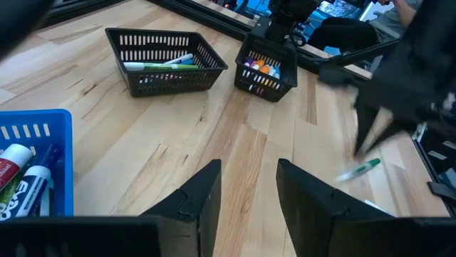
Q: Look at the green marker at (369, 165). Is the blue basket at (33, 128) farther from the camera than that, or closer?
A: closer
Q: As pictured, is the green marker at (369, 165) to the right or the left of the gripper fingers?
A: right
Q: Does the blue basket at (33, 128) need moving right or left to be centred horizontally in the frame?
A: right
